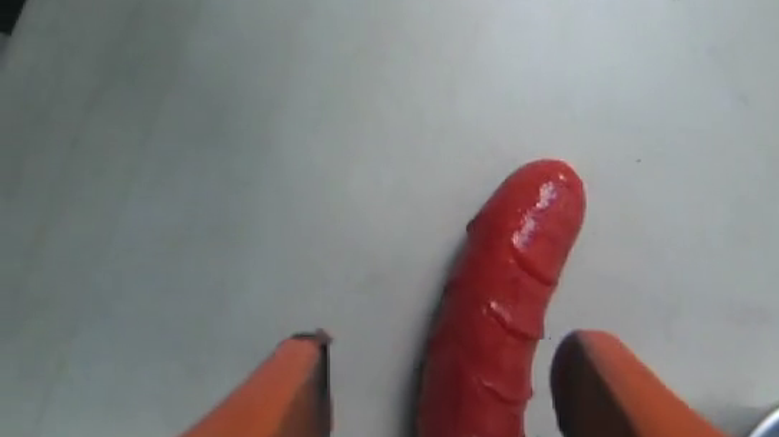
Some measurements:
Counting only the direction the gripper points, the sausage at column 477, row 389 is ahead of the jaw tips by 1.6 in.
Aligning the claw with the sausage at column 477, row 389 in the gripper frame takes 0.2 in to the right and 1.2 in down.
